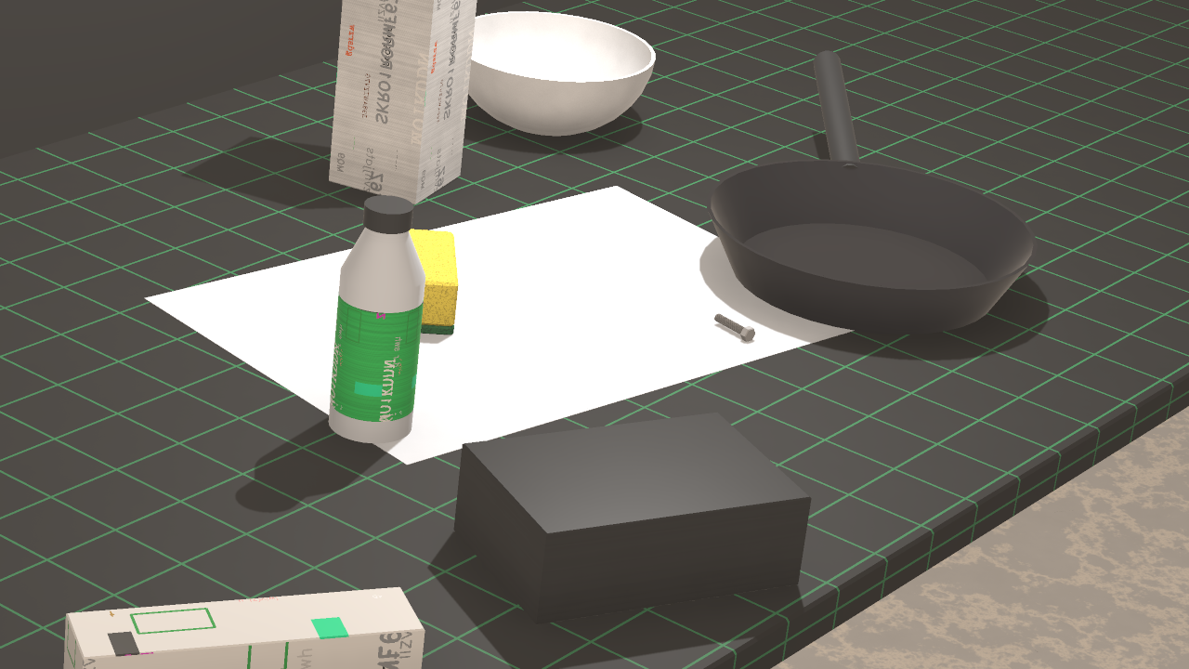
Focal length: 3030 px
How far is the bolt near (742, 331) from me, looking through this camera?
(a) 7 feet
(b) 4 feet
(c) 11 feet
(a)

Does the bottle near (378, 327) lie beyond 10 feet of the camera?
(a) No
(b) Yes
(a)

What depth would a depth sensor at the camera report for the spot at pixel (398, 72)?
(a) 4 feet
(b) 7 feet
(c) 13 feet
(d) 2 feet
(b)

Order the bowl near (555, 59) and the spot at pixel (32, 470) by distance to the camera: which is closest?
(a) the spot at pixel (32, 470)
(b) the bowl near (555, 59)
(a)

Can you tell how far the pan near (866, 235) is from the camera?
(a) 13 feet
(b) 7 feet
(b)

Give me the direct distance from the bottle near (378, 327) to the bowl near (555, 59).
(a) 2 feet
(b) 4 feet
(a)

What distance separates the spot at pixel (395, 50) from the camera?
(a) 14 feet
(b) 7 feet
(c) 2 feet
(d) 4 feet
(b)

